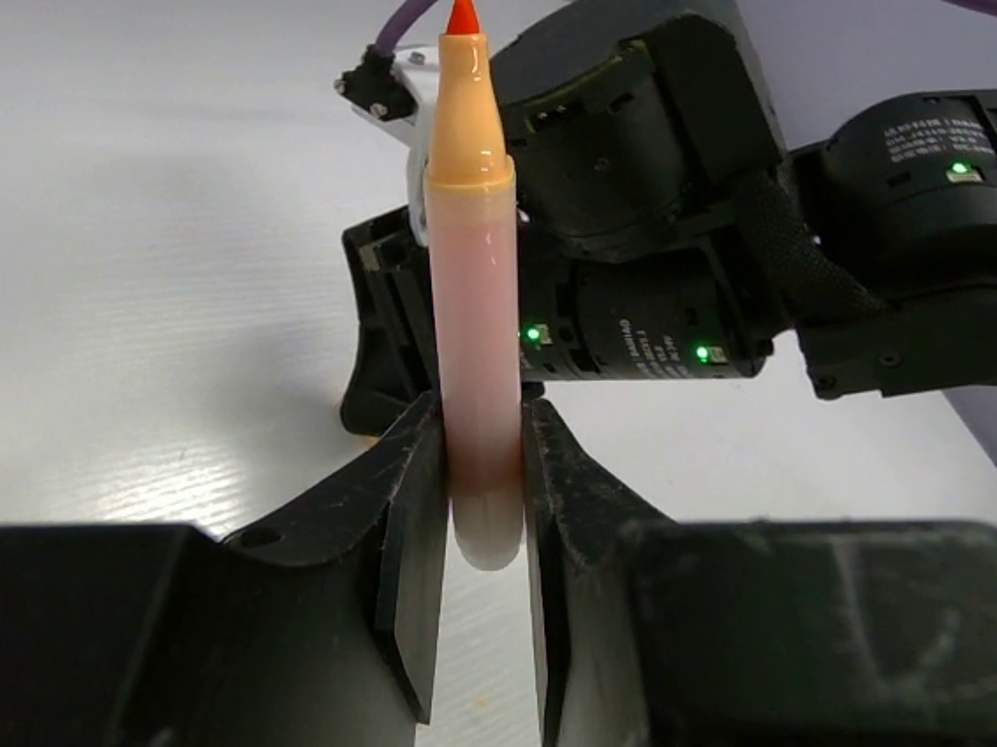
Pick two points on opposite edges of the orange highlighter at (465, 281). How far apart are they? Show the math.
Actual size ≈ 1.3 cm
Edges: (432, 283), (516, 278)
Size in the image = √((516 − 432)² + (283 − 278)²) = 84 px
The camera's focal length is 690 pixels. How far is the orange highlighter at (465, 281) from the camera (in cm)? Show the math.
Distance from the camera = focal length × actual size ÷ size in the image = 690 × 1.3 ÷ 84 = 10.7 cm
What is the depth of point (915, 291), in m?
0.171
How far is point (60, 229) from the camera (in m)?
0.323
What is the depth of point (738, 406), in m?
0.501
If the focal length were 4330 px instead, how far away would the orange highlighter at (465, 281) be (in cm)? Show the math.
Distance from the camera = focal length × actual size ÷ size in the image = 4330 × 1.3 ÷ 84 = 67.0 cm
